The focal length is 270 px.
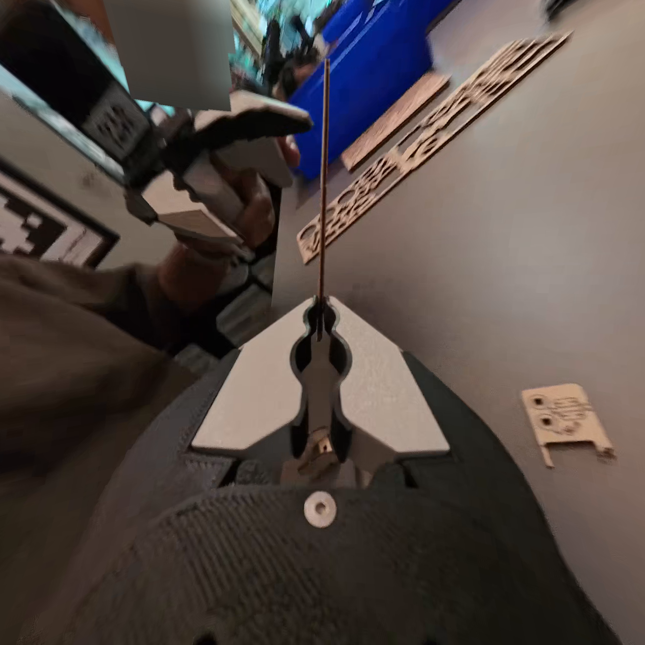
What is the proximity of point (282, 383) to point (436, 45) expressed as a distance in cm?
66.9

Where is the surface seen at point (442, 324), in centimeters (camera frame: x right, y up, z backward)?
(8.0, -0.1, -18.1)

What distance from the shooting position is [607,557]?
9.3cm

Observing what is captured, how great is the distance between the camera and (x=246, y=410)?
73 millimetres

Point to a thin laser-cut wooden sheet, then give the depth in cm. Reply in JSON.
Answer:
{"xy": [324, 174], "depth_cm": 27.6}

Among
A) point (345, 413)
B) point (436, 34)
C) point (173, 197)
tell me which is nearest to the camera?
point (345, 413)

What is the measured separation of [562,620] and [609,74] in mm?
327

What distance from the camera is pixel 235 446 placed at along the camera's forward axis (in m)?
0.064

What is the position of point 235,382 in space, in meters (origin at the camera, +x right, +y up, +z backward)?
(-0.026, -0.018, -0.082)

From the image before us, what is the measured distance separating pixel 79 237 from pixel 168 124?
2.119 feet

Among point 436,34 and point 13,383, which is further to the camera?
point 436,34

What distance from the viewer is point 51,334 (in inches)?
11.50

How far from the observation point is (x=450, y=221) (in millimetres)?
226

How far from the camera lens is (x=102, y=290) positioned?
372mm

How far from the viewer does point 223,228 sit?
0.441ft

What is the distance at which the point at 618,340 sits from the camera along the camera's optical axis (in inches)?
4.72

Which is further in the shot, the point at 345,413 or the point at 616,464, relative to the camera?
the point at 616,464

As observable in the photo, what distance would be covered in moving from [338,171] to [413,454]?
49.0 cm
